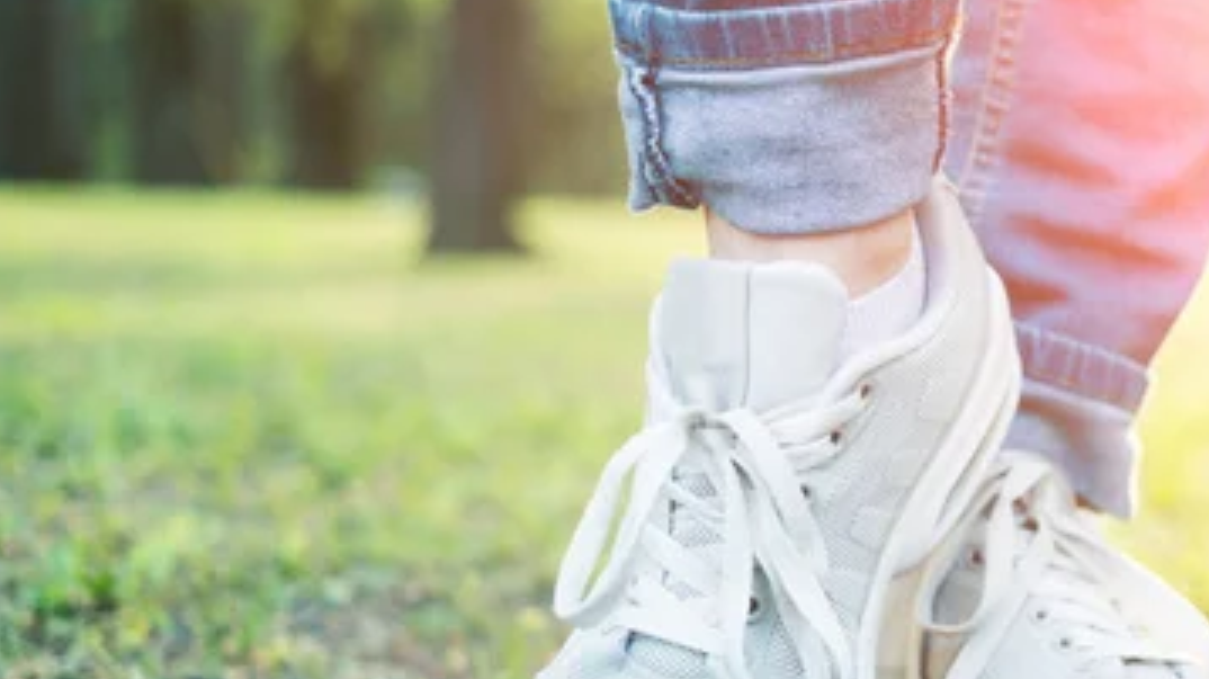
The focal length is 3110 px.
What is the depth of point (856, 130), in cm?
103.2
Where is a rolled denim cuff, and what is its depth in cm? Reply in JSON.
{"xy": [788, 109], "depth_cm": 101.9}
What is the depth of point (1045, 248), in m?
1.18
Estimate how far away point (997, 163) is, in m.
1.19
